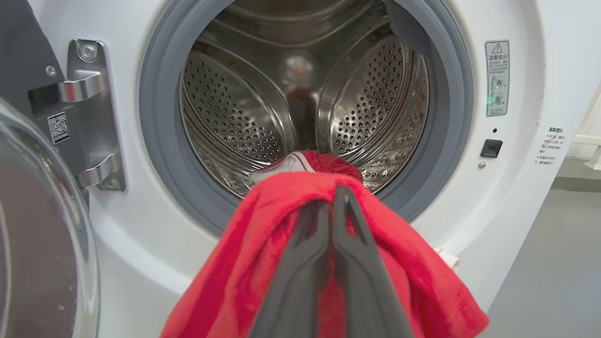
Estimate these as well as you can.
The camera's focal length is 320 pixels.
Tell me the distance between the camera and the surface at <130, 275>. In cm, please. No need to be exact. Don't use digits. Thirty-five centimetres
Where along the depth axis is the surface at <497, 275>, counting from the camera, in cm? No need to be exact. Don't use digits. Forty centimetres
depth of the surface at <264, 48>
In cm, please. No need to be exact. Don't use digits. Fifty-five centimetres
